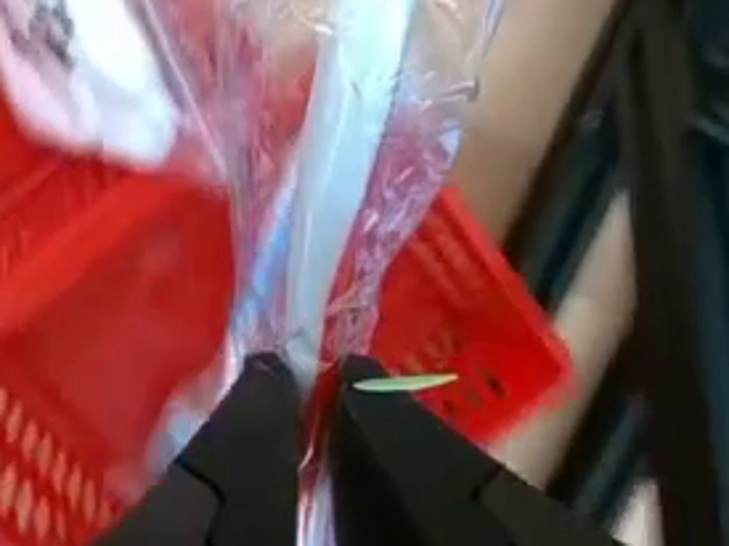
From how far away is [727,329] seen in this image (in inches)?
7.79

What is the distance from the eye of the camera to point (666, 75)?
24.0cm

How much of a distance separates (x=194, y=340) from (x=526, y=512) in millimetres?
206

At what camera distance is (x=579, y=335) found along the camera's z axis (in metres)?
0.30

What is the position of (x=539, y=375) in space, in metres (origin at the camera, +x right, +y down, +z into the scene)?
(0.046, 0.027, 0.243)

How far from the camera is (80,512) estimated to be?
24.6cm

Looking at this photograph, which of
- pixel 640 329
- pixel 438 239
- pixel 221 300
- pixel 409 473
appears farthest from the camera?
pixel 221 300

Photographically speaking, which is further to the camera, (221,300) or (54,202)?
(221,300)

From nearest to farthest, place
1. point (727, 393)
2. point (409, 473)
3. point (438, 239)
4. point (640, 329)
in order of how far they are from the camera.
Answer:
point (409, 473) → point (727, 393) → point (640, 329) → point (438, 239)

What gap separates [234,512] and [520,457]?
25.5 cm

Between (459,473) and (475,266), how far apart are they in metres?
0.16

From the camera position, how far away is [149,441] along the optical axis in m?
0.27

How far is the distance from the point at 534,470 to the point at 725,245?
127 millimetres

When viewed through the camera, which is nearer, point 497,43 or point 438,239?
point 438,239

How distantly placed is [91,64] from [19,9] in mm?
22

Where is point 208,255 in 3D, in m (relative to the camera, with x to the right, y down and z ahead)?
(-0.048, -0.005, 0.258)

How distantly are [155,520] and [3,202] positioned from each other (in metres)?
0.20

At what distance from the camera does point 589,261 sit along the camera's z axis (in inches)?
11.62

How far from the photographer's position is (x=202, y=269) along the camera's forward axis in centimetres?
25.9

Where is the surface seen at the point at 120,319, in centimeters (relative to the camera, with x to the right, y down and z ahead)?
(-7.5, 1.4, 25.8)

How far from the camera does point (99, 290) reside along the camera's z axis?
10.02 inches

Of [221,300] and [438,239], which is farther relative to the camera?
[221,300]

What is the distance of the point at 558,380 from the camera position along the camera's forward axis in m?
0.24
